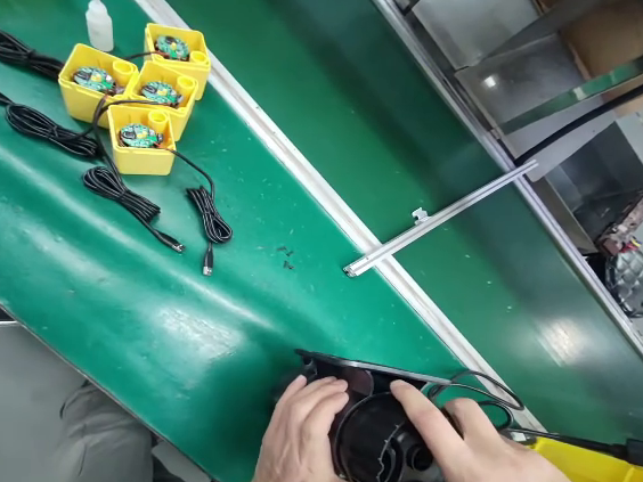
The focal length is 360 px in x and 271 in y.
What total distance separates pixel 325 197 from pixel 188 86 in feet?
0.791

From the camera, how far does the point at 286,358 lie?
17.21 inches

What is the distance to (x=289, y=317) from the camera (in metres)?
0.456

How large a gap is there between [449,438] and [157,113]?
45.3 centimetres

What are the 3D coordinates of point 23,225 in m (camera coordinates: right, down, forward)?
(-0.305, -0.021, 0.356)

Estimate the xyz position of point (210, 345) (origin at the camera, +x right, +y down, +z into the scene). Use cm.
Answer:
(-13.1, 16.3, 40.0)

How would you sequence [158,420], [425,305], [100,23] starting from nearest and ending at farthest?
1. [158,420]
2. [100,23]
3. [425,305]

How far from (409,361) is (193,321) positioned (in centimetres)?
33.4

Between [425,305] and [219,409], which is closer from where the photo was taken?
[219,409]

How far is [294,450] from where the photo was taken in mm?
256

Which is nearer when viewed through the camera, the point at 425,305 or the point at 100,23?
the point at 100,23

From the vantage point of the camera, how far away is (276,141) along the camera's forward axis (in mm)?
524

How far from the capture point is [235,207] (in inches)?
18.35

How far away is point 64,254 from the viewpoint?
36.3 cm

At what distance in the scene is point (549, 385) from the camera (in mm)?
682

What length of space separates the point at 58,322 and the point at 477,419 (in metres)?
0.391

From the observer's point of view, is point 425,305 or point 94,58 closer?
point 94,58

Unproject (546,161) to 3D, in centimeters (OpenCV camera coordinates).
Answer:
(53.1, -24.5, 90.0)

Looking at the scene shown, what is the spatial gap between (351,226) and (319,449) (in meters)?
0.381

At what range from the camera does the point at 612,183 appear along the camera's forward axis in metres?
1.273

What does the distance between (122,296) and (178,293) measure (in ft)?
0.193

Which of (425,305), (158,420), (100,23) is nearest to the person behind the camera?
(158,420)

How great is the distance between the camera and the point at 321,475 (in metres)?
0.246
